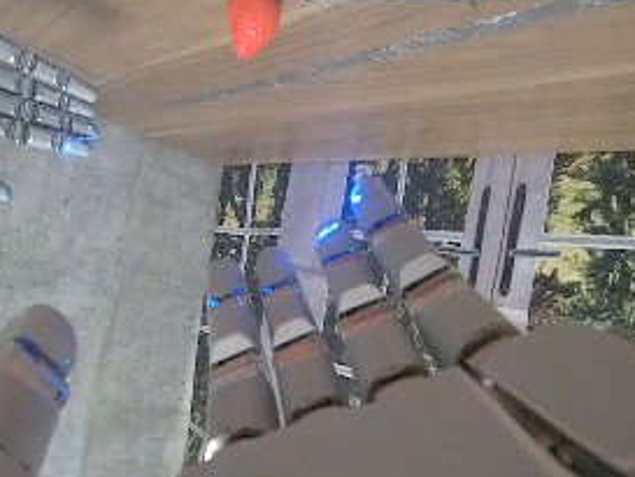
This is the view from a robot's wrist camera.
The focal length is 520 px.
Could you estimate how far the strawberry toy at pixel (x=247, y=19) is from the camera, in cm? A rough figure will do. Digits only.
41

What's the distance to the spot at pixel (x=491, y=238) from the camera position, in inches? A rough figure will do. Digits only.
26

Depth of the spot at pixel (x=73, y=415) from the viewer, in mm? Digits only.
943

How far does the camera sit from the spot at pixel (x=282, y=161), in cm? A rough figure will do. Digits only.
95

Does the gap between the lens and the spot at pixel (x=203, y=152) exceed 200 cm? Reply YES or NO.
NO

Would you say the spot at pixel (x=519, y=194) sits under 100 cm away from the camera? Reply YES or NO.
YES

